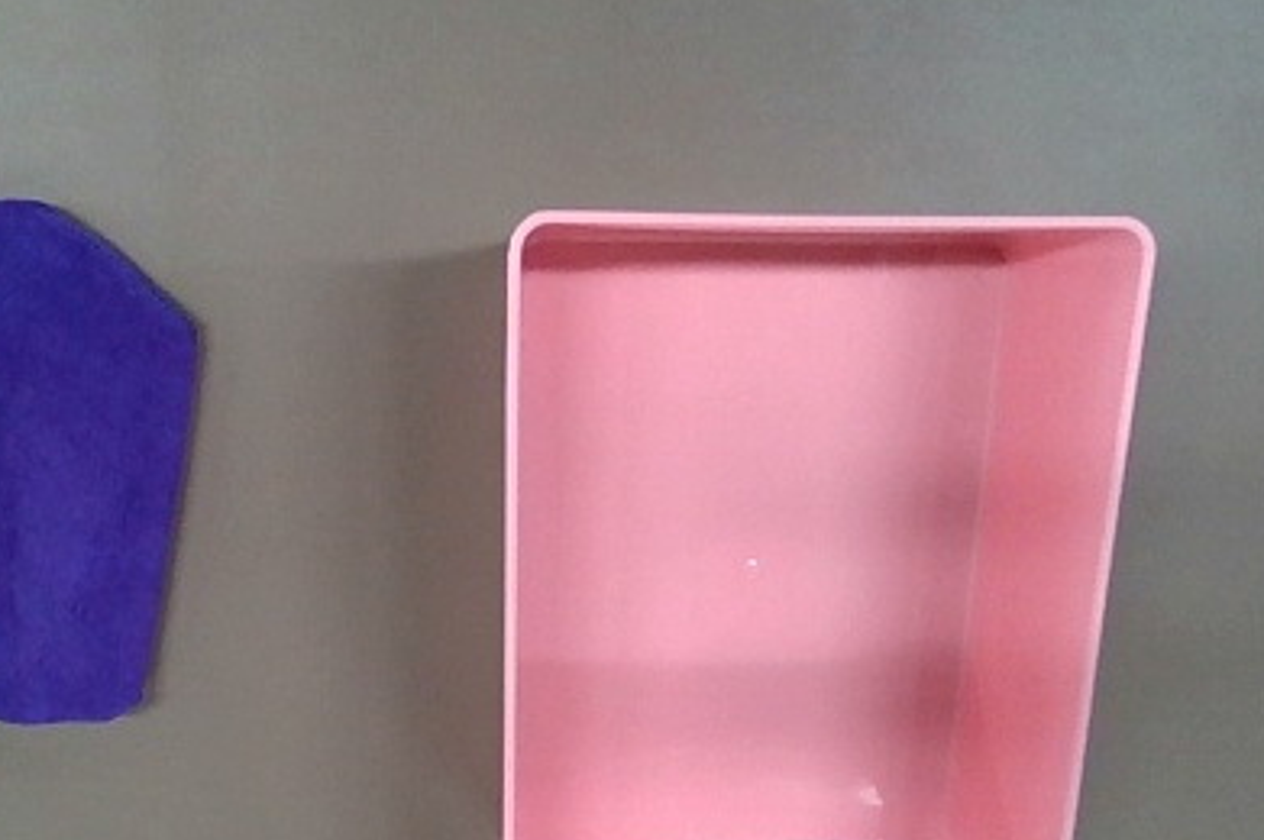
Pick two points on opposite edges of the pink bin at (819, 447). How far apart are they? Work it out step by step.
Physical span ≈ 25.2 cm
Edges: (509, 601), (1101, 606)
Span in the image = √((1101 - 509)² + (606 - 601)²) = 592 px
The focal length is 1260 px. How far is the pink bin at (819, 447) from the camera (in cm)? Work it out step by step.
Distance = focal length × physical span / span in the image = 1260 × 25.2 / 592 = 53.6 cm
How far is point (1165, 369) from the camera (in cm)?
57.7
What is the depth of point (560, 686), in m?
0.604
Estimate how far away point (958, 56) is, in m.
0.538
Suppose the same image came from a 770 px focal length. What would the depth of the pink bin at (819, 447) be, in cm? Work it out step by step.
Distance = focal length × physical span / span in the image = 770 × 25.2 / 592 = 32.8 cm
